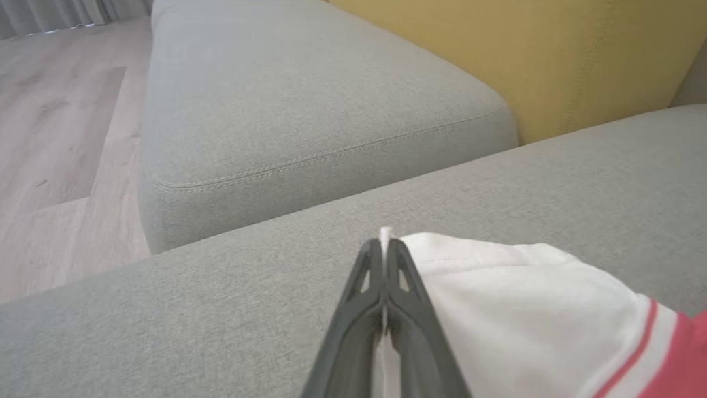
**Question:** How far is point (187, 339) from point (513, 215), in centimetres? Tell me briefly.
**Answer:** Roughly 23.5 cm in a straight line.

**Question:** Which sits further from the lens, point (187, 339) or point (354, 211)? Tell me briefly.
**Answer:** Point (354, 211), it's more distant.

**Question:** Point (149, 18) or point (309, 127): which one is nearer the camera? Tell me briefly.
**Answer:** That's point (309, 127).

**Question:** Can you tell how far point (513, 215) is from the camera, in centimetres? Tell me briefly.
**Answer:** Estimated at 24.7 cm.

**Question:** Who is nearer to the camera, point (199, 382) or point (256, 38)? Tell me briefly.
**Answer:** Point (199, 382) is closer to the camera.

